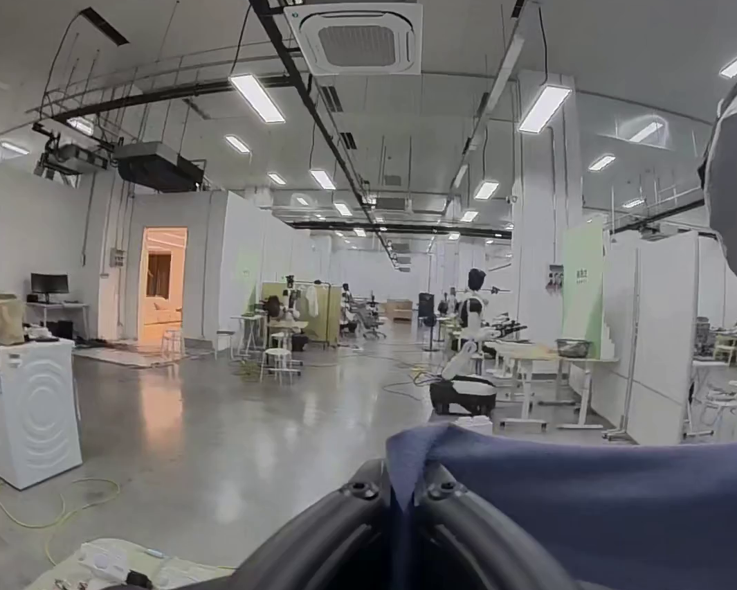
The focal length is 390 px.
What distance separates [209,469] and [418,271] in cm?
584.8

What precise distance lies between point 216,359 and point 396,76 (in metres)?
5.834

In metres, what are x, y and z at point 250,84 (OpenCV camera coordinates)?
(-1.305, -2.259, 3.753)

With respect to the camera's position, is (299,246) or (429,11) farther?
(299,246)

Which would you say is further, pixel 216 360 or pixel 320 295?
pixel 320 295

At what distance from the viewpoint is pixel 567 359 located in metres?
3.506

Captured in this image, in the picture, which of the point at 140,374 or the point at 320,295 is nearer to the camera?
the point at 140,374

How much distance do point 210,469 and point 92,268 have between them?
5.792 meters

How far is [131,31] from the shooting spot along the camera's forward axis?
15.148 ft

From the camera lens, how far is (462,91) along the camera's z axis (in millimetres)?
6334

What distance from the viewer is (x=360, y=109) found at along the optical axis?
7.382 meters

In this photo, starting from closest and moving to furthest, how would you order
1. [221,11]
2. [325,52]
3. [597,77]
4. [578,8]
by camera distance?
[325,52]
[578,8]
[221,11]
[597,77]

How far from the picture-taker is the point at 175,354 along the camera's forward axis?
631.4 cm

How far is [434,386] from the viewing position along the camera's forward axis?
13.384 ft

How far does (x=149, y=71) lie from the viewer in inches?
223.31

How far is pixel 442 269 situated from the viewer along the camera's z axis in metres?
7.605

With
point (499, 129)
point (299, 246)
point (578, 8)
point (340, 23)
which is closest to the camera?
point (340, 23)

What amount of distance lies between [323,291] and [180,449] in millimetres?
4964

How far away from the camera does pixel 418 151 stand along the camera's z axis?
8103 mm

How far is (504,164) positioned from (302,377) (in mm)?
5191

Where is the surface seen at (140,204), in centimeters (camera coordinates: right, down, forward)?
(-458.2, -178.1, 692.8)

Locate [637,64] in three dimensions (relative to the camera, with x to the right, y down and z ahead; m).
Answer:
(4.167, -3.713, 4.529)

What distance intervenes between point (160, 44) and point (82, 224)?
11.751 feet
